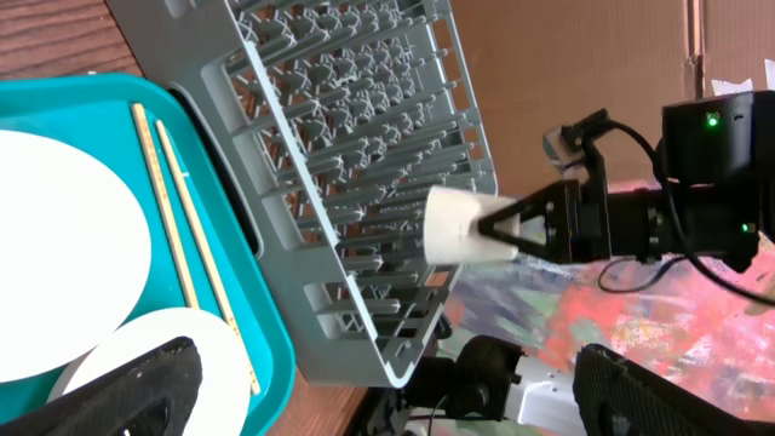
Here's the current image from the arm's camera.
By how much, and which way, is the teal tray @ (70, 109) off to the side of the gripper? Left 210 millimetres
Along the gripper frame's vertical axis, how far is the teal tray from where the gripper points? Up 24 millimetres
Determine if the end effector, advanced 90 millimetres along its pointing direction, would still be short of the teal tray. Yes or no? Yes
